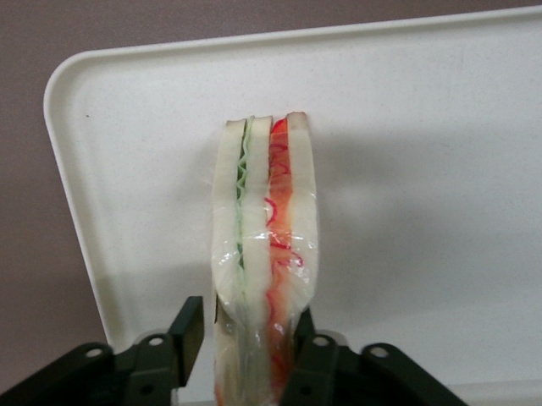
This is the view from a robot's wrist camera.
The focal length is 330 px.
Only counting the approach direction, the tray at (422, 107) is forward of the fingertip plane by 4.1 cm.
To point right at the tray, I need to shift 9.8 cm to the right and 10.4 cm up.
